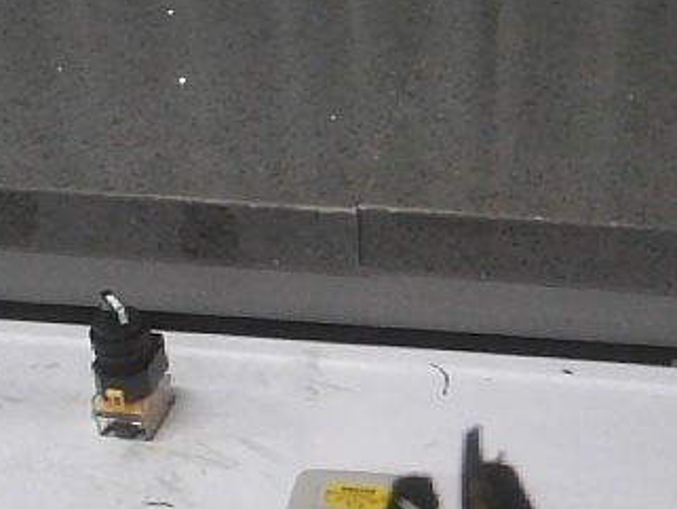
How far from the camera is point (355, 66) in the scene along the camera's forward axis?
0.704 metres

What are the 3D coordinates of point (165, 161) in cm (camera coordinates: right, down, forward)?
(-9.6, -5.2, 59.4)

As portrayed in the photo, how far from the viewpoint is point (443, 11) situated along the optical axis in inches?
31.05

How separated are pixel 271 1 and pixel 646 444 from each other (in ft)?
1.535

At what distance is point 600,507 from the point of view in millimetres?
485

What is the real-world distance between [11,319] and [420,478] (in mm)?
567

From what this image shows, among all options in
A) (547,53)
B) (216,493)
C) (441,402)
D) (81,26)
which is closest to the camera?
(216,493)

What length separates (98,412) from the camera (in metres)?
0.534

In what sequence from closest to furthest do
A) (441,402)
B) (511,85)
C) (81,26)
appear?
(441,402), (511,85), (81,26)

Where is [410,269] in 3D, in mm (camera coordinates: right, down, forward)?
(39, 8, 558)

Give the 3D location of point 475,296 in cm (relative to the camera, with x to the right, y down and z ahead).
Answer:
(7.7, 2.4, 57.6)

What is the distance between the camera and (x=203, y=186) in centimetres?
56.9

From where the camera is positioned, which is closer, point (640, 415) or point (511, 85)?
point (640, 415)

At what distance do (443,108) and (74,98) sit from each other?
230 mm

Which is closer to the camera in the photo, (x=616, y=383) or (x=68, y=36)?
(x=616, y=383)

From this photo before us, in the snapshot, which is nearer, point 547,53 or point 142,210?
point 142,210

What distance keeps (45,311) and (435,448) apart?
25.5 centimetres

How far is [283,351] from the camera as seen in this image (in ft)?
1.948

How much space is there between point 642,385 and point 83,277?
1.055 ft

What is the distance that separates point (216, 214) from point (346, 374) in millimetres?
113

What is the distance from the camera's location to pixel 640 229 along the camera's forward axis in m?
0.518

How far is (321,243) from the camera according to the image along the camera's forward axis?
1.825 feet

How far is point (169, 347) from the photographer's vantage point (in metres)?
0.602
